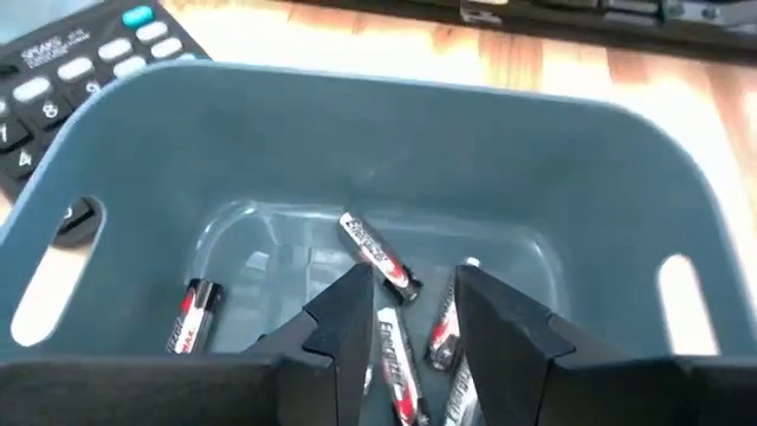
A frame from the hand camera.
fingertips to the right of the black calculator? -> Yes.
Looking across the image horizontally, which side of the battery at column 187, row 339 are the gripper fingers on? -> Right.
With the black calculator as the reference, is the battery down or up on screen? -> Down.
